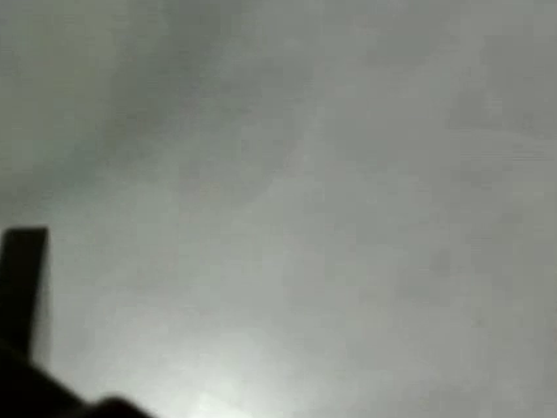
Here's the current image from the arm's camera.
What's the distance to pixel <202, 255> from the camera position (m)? 0.28 meters.
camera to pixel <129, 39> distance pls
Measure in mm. 264 millimeters.
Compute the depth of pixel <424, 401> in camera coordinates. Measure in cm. 31 centimeters.
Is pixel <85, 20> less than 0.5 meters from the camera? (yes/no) Yes.
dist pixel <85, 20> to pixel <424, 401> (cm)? 16 centimeters.
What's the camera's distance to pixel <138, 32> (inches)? 10 inches.
